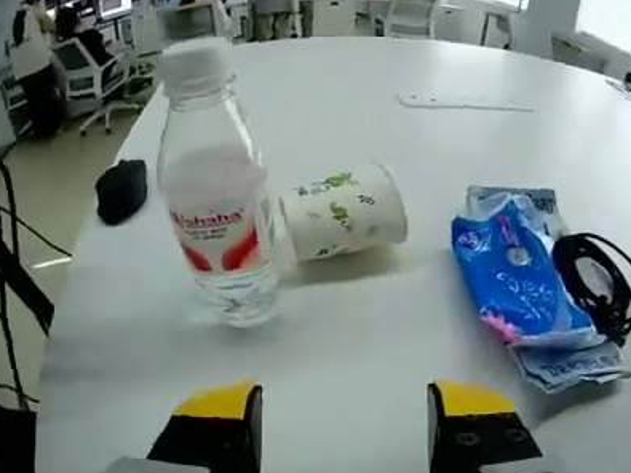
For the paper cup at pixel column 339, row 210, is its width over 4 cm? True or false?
true

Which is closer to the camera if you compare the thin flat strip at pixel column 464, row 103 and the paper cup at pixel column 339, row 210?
paper cup

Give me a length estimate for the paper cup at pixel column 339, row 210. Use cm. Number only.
8

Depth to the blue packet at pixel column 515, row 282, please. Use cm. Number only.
23

